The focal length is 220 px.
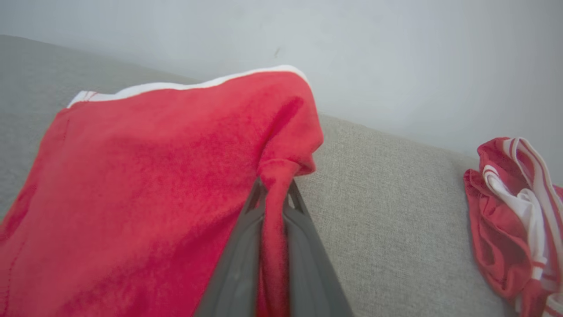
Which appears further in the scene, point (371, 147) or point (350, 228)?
point (371, 147)

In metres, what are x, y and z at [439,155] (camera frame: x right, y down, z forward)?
(0.192, -0.024, 0.259)

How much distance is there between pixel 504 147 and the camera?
195 mm

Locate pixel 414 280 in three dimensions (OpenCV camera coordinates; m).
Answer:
(0.090, 0.071, 0.144)

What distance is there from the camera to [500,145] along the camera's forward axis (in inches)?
7.80

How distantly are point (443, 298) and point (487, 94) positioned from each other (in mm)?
353

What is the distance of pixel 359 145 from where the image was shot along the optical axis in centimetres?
24.3

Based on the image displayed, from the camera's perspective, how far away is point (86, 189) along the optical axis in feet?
0.372

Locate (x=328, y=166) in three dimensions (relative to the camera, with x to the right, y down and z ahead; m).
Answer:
(0.045, -0.009, 0.208)

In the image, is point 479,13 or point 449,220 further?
point 479,13

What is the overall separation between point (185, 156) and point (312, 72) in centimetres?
32.3

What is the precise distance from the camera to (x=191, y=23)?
0.366 meters

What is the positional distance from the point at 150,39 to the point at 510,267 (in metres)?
0.582

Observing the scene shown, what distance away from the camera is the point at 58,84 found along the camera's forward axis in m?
0.218

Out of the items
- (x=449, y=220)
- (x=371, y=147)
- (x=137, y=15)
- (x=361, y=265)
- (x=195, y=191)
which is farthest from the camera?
(x=137, y=15)

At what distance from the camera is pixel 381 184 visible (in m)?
0.201

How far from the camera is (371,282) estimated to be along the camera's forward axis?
0.459 ft

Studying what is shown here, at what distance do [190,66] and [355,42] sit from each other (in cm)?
30.7

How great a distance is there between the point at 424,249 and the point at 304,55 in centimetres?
33.0

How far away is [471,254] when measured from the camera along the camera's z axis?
16.3 centimetres

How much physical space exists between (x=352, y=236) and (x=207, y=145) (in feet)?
0.389

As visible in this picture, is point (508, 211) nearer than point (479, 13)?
Yes

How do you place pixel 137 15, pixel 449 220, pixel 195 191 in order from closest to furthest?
pixel 195 191 < pixel 449 220 < pixel 137 15
